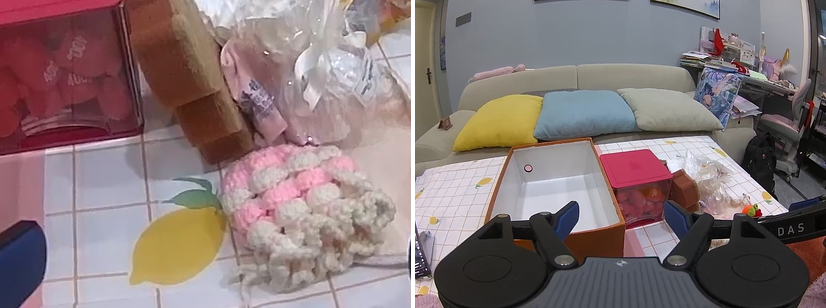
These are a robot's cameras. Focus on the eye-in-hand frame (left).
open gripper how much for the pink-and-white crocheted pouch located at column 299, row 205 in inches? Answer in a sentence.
The physical width of the pink-and-white crocheted pouch located at column 299, row 205 comes out to 3.5 inches.
